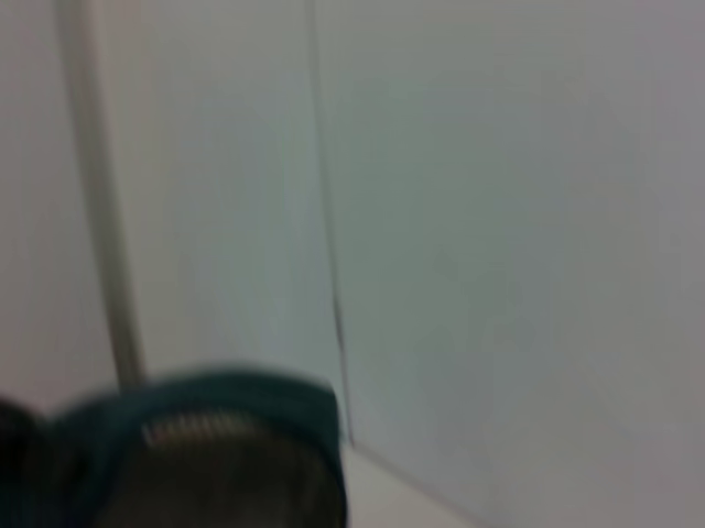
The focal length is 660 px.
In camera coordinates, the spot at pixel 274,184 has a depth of 64 centimeters.
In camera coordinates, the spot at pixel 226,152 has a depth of 71 centimeters.
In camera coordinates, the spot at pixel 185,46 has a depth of 74 centimeters.
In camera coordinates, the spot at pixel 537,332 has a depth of 40 centimeters.
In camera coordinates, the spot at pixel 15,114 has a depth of 110 centimeters.
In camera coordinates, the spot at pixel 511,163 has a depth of 38 centimeters.
